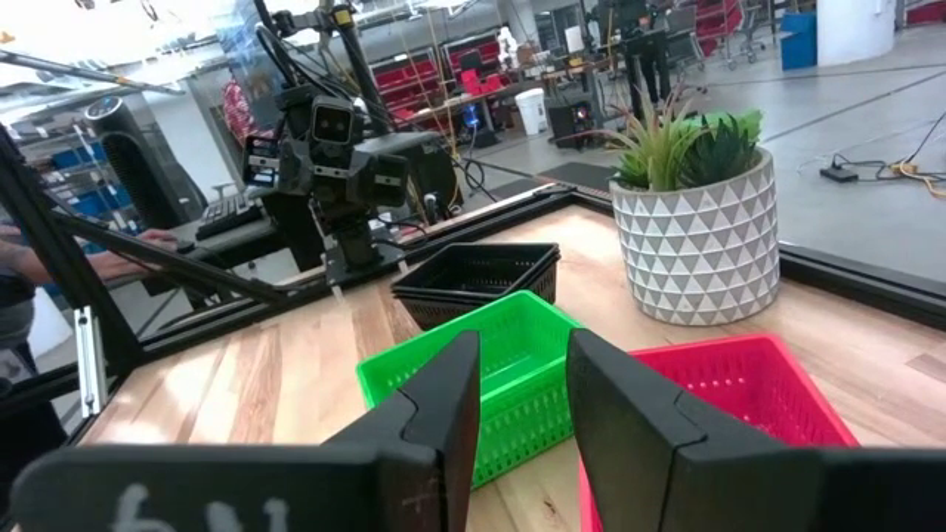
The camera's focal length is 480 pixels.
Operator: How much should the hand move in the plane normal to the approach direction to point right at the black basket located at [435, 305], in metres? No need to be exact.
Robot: Move the gripper 0.06 metres to the left and 0.17 metres down.
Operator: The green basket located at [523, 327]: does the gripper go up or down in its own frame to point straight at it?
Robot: Shift down.
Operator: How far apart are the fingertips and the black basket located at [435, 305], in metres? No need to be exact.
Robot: Around 0.42 metres, I'd say.
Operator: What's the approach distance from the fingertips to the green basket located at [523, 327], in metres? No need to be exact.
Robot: Looks like 0.28 metres.
